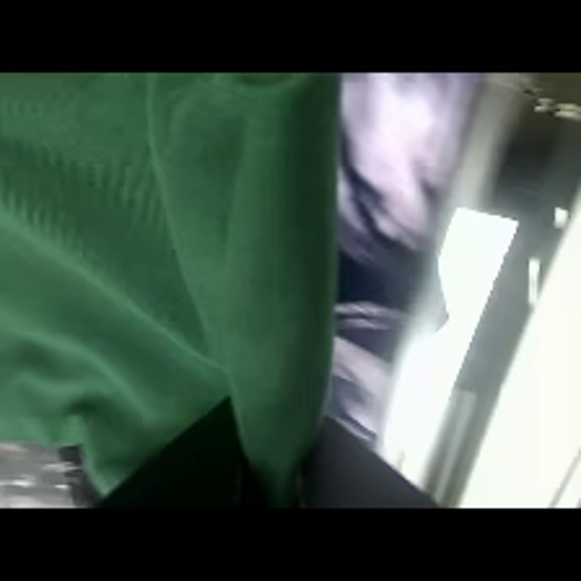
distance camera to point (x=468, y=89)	18.4 cm
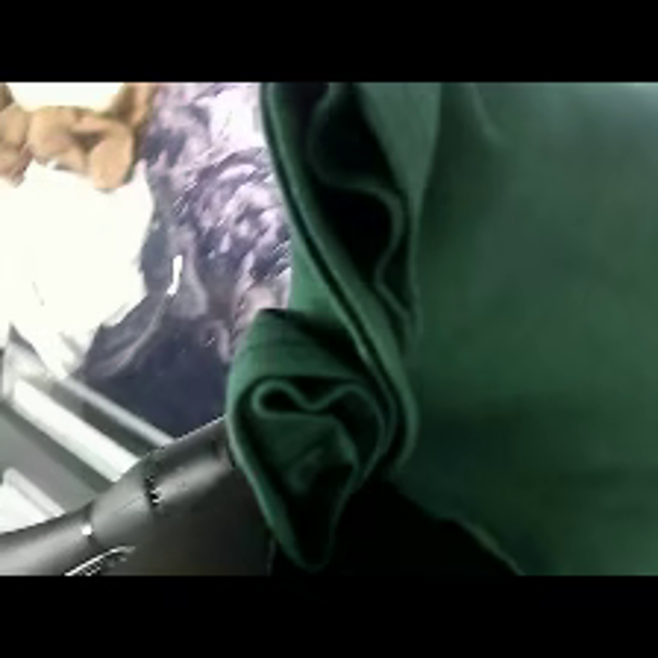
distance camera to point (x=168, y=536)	11.0 cm
